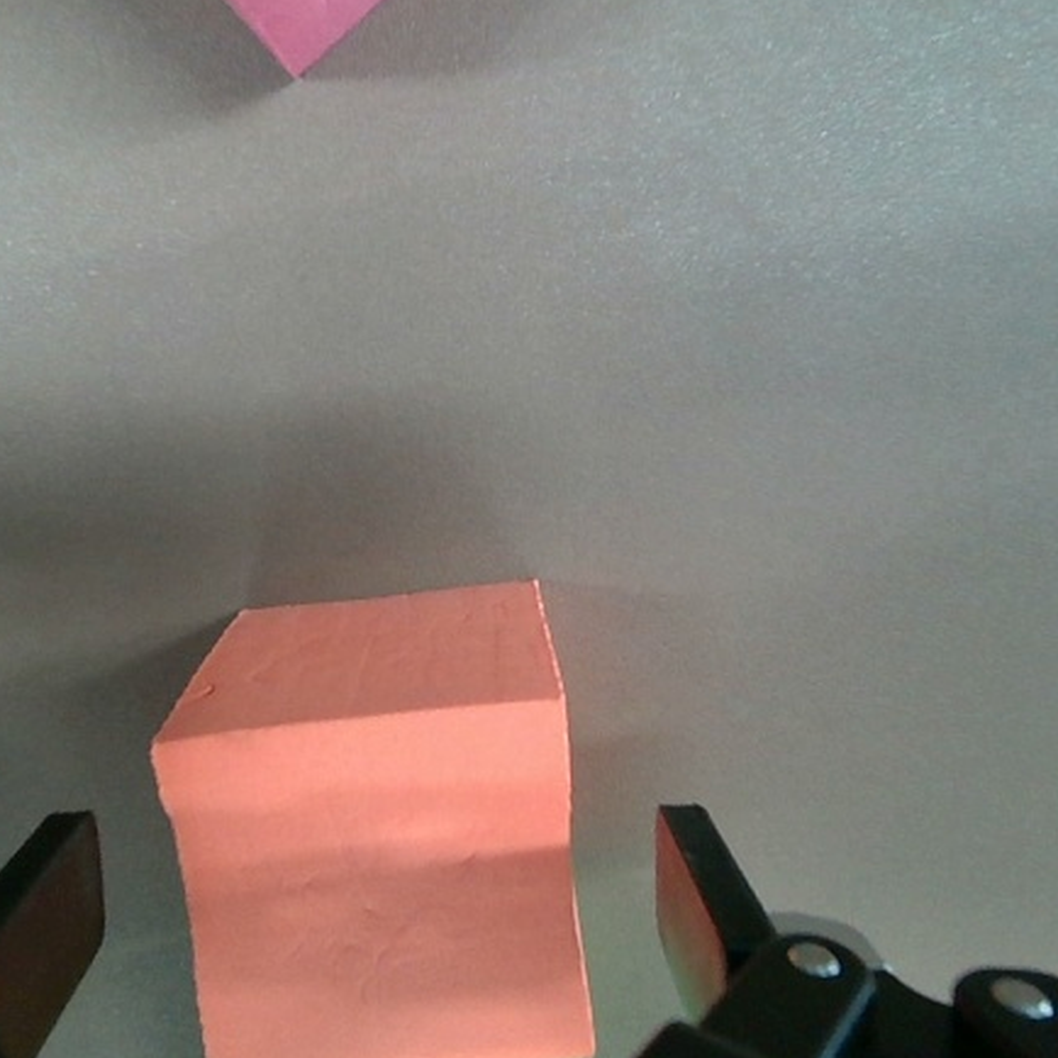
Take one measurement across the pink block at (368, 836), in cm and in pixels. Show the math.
Real size ≈ 5.4 cm
Edge pixels: (182, 853), (568, 819)
Apparent size = √((568 − 182)² + (853 − 819)²) = 387 px
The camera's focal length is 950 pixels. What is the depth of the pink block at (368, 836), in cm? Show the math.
Depth = focal length × real size ÷ apparent size = 950 × 5.4 ÷ 387 = 13.3 cm
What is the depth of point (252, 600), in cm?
19.1
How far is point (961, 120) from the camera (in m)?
0.172
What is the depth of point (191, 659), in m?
0.193
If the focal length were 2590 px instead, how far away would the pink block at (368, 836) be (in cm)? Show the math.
Depth = focal length × real size ÷ apparent size = 2590 × 5.4 ÷ 387 = 36.1 cm
